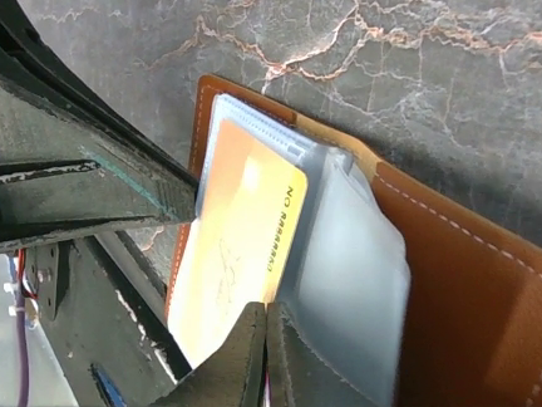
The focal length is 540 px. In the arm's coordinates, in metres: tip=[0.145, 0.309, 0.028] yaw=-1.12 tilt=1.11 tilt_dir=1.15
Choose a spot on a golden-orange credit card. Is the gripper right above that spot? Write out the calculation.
Golden-orange credit card: at (242, 230)
Where the gripper would land: (320, 303)
Error right in the image ≈ -0.017 m
Error up in the image ≈ 0.022 m
Image right, in the arm's axes = (cos(yaw), sin(yaw)) = (cos(-1.12), sin(-1.12)) = (0.436, -0.900)
Image up, in the arm's axes = (-sin(yaw), cos(yaw)) = (0.900, 0.436)
Move = error right × image right + error up × image up = -0.017 × (0.436, -0.900) + 0.022 × (0.900, 0.436) = (0.012, 0.025) m
New position = tip + move = (0.145, 0.309) + (0.012, 0.025) = (0.157, 0.334) m
Distance to move = √(0.012² + 0.025²) = 0.028 m
Lined up (within 0.02 m)? 0.028 ≥ 0.02, so no
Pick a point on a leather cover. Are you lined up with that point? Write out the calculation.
Leather cover: at (506, 305)
Where the gripper would land: (320, 303)
Error right in the image ≈ 0.062 m
Error up in the image ≈ 0.012 m
Image right, in the arm's axes = (cos(yaw), sin(yaw)) = (cos(-1.12), sin(-1.12)) = (0.436, -0.900)
Image up, in the arm's axes = (-sin(yaw), cos(yaw)) = (0.900, 0.436)
Move = error right × image right + error up × image up = 0.062 × (0.436, -0.900) + 0.012 × (0.900, 0.436) = (0.038, -0.051) m
New position = tip + move = (0.145, 0.309) + (0.038, -0.051) = (0.183, 0.258) m
Distance to move = √(0.038² + (-0.051)²) = 0.064 m
Lined up (within 0.02 m)? 0.064 ≥ 0.02, so no
